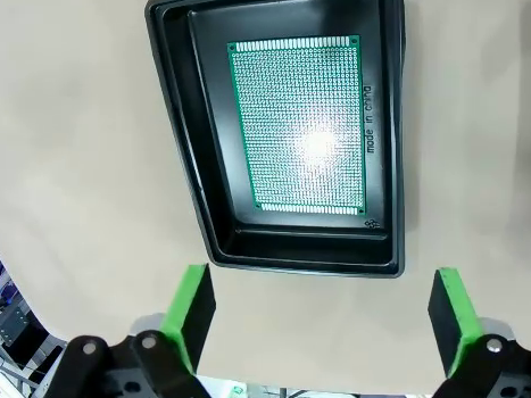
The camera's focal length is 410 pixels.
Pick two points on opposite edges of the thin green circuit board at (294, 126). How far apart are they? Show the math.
Real span ≈ 7.8 cm
Edge pixels: (241, 129), (361, 124)
Apparent span = sqrt((361 - 241)^2 + (129 - 124)^2) = 120 px
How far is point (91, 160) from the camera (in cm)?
30.2
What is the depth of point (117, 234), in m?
0.336
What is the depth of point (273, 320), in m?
0.346
